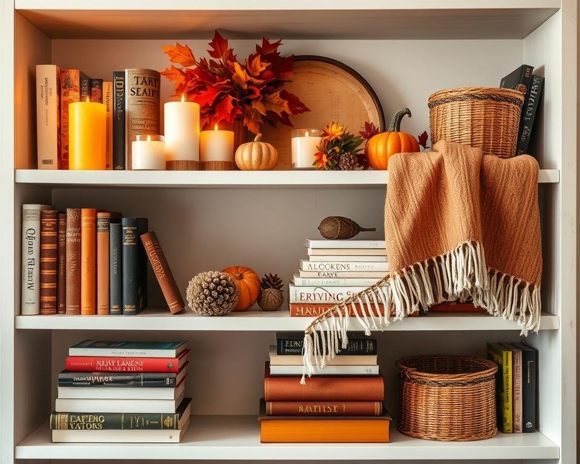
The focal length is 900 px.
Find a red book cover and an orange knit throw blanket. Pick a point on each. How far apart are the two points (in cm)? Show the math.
Red book cover: pixel (125, 364), depth ≈ 185.6 cm
Orange knit throw blanket: pixel (449, 244), depth ≈ 176.9 cm
Offset across the image ≈ 69.5 cm
Depth offset = 185.6 - 176.9 = 8.7 cm
Distance = √(offset across the image² + depth offset²) = √(69.5² + 8.7²) = 70.0 cm
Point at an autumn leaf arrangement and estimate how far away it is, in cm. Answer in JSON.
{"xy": [236, 84], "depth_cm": 191.3}
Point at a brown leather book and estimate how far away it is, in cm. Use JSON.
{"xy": [323, 388], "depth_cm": 185.1}
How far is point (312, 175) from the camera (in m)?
1.808
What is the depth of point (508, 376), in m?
1.922
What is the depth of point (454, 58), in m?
2.052
